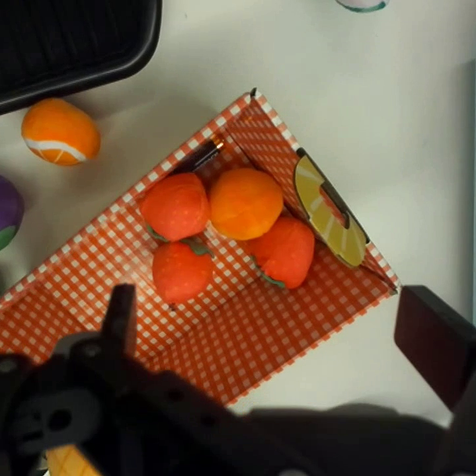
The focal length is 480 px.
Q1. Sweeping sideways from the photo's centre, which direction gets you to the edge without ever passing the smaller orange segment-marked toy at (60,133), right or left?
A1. right

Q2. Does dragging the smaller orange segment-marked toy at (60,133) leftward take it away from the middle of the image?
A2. yes

